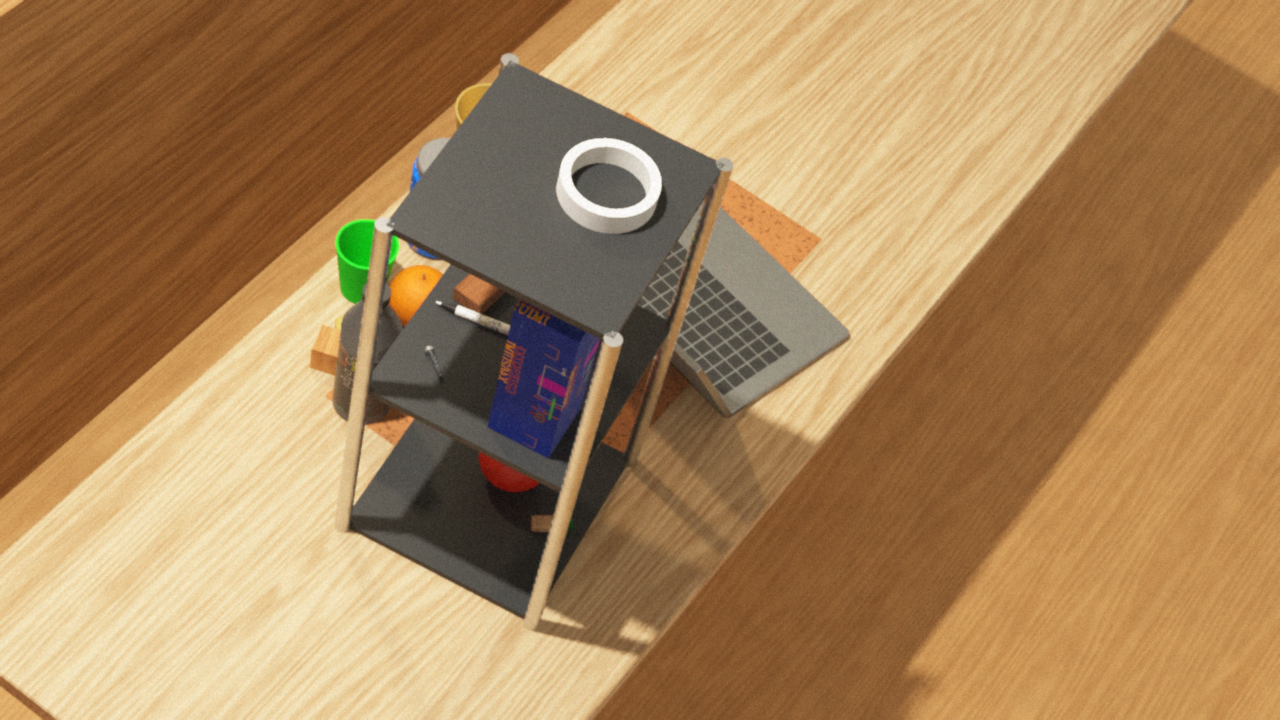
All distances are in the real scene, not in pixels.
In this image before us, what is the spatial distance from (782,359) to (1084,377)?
3.394 feet

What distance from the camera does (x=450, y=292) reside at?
91.04 inches

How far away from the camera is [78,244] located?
9.301 ft

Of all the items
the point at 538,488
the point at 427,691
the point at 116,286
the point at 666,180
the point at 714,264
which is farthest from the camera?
the point at 116,286

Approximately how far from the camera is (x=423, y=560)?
2416 millimetres

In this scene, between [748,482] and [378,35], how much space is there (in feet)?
3.412

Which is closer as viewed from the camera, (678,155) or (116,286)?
(678,155)

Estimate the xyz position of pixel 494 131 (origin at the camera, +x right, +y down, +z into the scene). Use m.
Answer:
(-0.137, -0.215, 2.111)

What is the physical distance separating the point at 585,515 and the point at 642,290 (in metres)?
0.517

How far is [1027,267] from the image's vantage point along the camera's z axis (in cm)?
366.1

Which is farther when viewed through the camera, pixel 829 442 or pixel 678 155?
pixel 829 442

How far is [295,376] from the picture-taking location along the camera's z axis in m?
2.537

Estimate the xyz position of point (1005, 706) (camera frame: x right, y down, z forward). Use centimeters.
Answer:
(51.6, 48.9, 316.7)

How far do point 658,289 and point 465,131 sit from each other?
626 mm

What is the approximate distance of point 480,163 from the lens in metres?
2.085

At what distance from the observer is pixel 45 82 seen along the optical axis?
2.544 meters

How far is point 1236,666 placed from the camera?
3277mm

